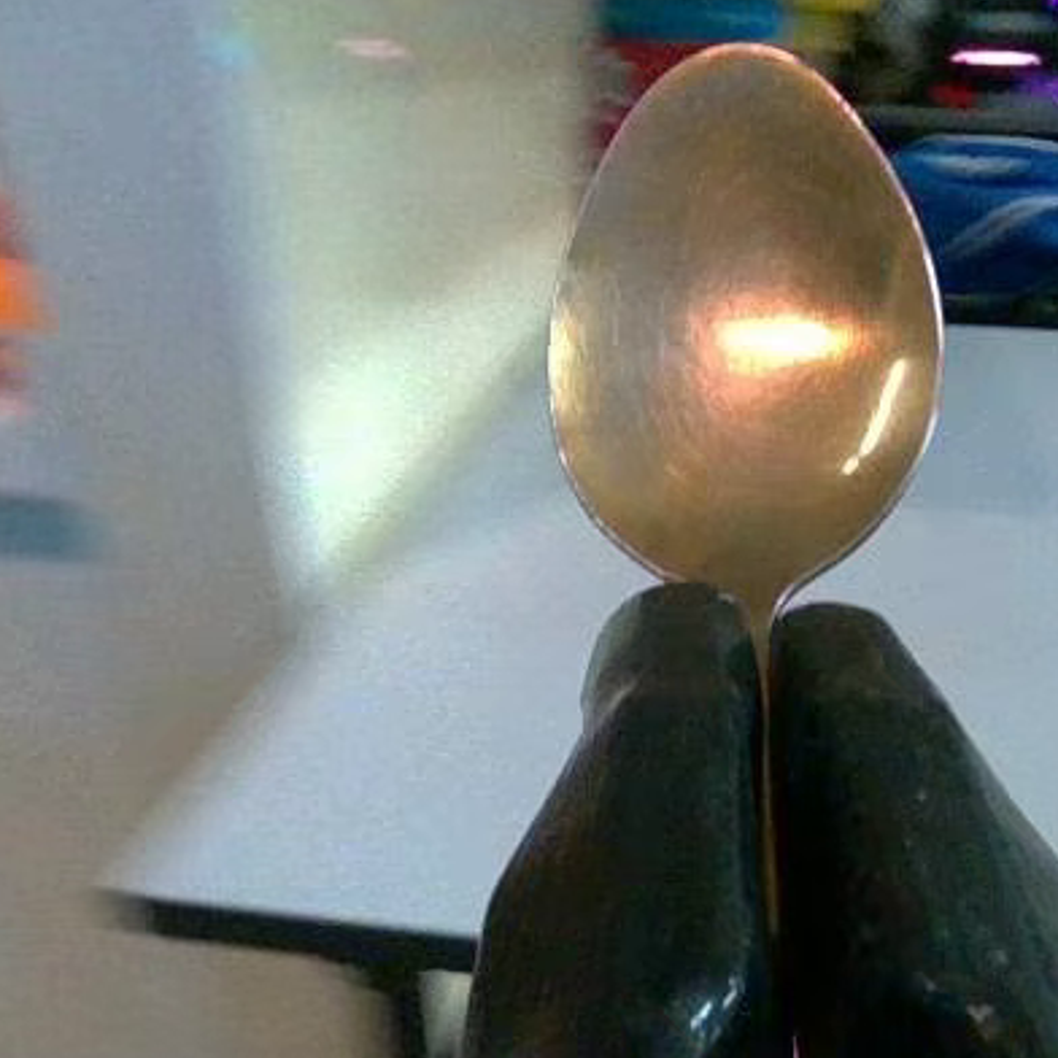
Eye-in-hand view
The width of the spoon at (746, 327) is 4.6 cm.
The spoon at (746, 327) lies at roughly 11.7 cm from the camera.
